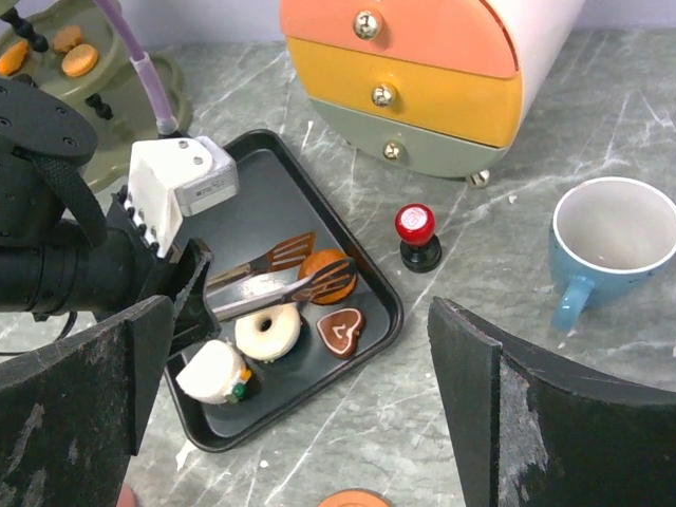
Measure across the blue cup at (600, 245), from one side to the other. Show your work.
True span ~ 8.4 cm
Opposite edges: (566, 192), (630, 289)
Span in pixels = sqrt((630 - 566)**2 + (289 - 192)**2) = 116 px
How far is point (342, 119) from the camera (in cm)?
49.1
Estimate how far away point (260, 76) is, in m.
0.683
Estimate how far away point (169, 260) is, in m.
0.289
